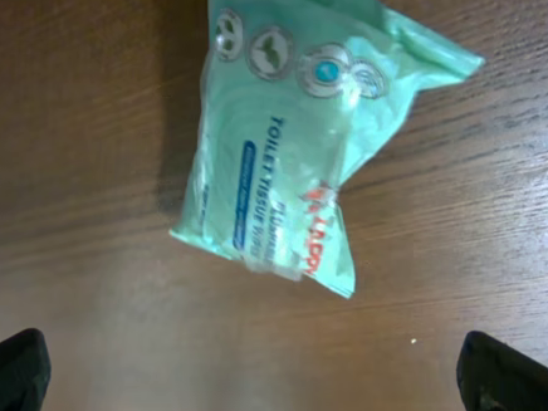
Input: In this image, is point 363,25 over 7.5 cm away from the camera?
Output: yes
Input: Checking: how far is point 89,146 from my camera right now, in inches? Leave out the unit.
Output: 7.2
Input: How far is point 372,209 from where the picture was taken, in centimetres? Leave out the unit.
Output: 18.2
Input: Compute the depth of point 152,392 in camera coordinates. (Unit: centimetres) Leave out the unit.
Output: 29.5
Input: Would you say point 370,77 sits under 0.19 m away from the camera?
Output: yes
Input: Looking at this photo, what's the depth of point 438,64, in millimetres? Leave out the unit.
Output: 106
